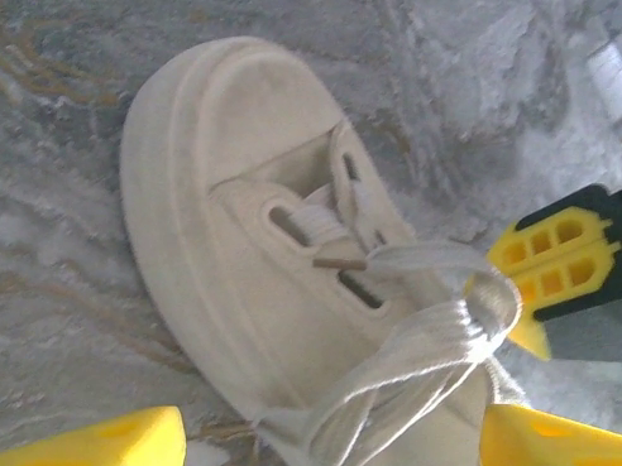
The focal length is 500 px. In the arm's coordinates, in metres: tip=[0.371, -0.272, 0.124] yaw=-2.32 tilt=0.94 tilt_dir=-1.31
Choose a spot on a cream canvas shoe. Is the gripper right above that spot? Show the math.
Cream canvas shoe: pixel (288, 278)
Where the gripper would land: (157, 420)
Error right in the picture: about 0.021 m
Error up in the picture: about 0.045 m
Picture right, in the arm's axes = (cos(yaw), sin(yaw)) = (cos(-2.32), sin(-2.32)) = (-0.681, -0.732)
Picture up, in the arm's axes = (-sin(yaw), cos(yaw)) = (0.732, -0.681)
Move = error right * picture right + error up * picture up = 0.021 * (-0.681, -0.732) + 0.045 * (0.732, -0.681) = (0.019, -0.046) m
Target = tip + move = (0.371, -0.272) + (0.019, -0.046) = (0.390, -0.318) m
Distance to move = sqrt(0.019^2 + (-0.046)^2) = 0.050 m
Lined up (within 0.02 m)? 0.050 >= 0.02, so no
